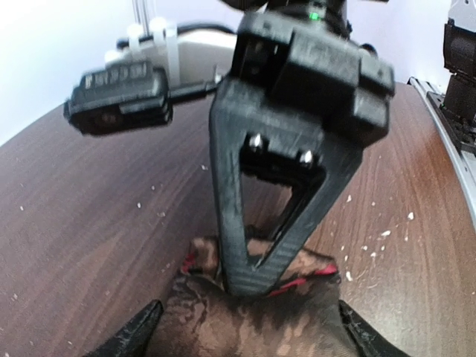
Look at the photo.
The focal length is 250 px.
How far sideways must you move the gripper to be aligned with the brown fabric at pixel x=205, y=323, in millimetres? 14 left
